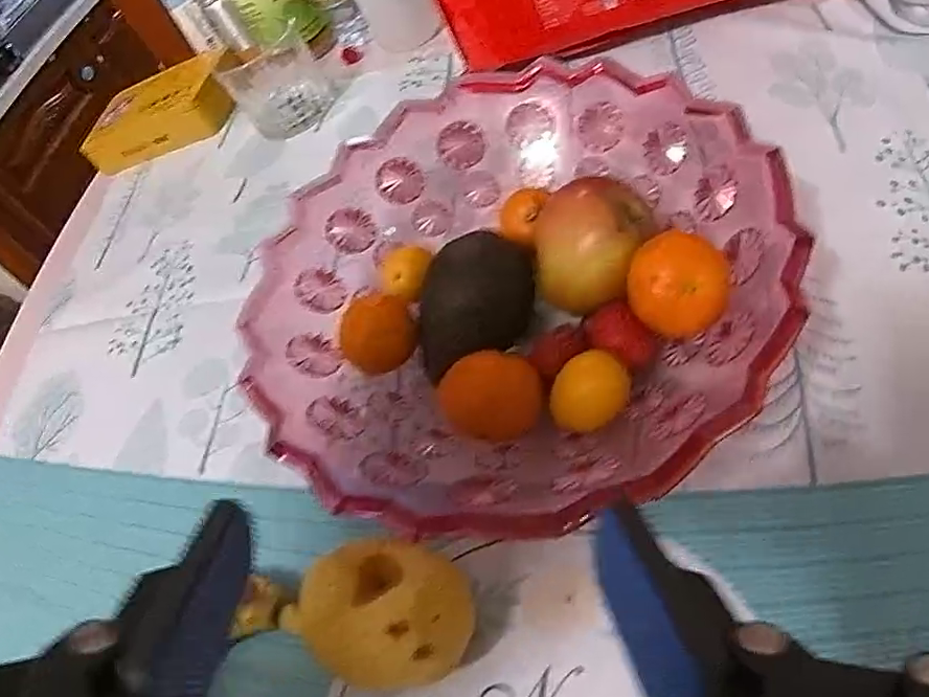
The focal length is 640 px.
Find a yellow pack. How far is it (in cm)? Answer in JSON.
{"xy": [173, 110], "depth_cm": 57.5}
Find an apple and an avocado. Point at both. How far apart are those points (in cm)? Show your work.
Apple: at (591, 228), depth ≈ 27.7 cm
Avocado: at (481, 279), depth ≈ 30.1 cm
Gap in the image plane ≈ 5.2 cm
Depth gap = 30.1 - 27.7 = 2.4 cm
Straight-line distance = sqrt(gap in the image plane^2 + depth gap^2) = sqrt(5.2^2 + 2.4^2) = 5.7 cm
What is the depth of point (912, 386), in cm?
23.7
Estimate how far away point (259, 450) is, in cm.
36.5
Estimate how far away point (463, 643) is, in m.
0.237
